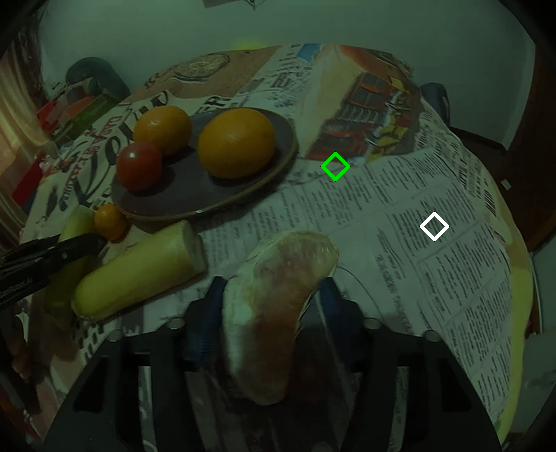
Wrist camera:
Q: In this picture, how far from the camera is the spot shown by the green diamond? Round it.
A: Approximately 17 cm.
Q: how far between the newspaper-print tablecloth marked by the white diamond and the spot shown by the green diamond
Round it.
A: Approximately 9 cm.
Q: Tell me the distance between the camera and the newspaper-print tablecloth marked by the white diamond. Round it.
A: Approximately 13 cm.
